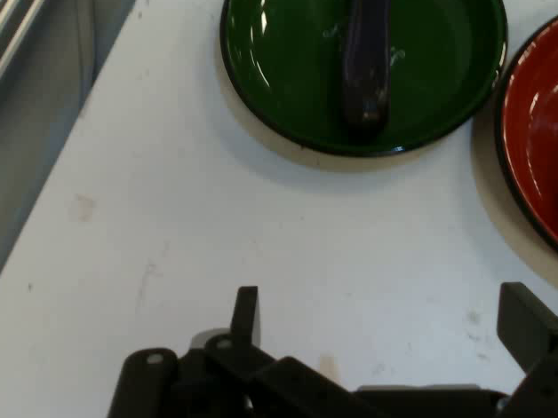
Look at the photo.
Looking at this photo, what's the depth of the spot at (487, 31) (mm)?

Approximately 433 mm.

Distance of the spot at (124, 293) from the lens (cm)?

The depth is 40.3 cm.

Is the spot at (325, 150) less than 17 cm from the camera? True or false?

false

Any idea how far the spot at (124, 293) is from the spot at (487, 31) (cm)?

It's about 34.9 cm.

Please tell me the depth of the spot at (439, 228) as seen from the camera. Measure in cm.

40.5 cm, roughly.

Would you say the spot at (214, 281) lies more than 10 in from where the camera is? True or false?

true

